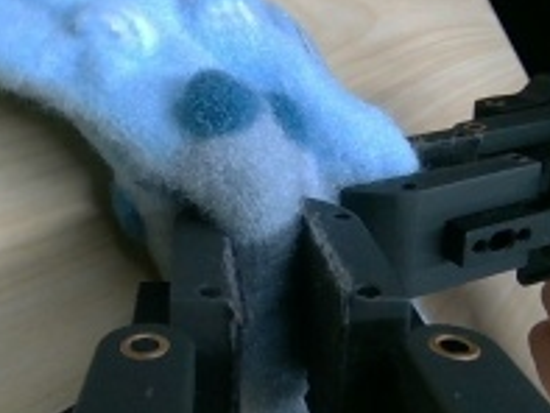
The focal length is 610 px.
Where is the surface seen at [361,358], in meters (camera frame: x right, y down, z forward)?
(0.010, 0.018, 0.074)

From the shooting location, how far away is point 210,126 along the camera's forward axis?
3.39 inches

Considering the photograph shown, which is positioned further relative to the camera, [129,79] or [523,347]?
[523,347]

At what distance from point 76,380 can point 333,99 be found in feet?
0.217

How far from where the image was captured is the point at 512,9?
0.469 meters

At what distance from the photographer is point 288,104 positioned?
0.104 meters

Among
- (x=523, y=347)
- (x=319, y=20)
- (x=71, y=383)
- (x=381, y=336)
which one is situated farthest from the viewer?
(x=523, y=347)

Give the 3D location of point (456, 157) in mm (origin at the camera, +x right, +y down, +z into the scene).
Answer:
(44, -12, 153)

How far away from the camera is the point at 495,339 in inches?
9.47

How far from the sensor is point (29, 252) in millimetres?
103

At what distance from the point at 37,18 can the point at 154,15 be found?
0.063 feet

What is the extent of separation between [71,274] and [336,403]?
5.6 cm

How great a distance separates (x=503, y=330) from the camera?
9.83 inches

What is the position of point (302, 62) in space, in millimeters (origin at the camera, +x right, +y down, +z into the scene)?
(5, -25, 106)

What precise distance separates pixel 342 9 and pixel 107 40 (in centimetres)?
17.0

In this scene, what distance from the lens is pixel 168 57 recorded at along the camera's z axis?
0.308 feet

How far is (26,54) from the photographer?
0.086 metres

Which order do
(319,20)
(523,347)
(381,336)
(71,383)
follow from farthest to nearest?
(523,347) > (319,20) > (71,383) > (381,336)

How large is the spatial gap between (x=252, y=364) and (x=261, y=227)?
2.0 centimetres

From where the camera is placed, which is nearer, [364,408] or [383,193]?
[364,408]

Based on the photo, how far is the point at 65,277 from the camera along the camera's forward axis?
107 mm

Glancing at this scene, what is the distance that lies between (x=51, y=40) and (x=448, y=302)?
0.173 meters

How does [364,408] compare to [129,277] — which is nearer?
[364,408]
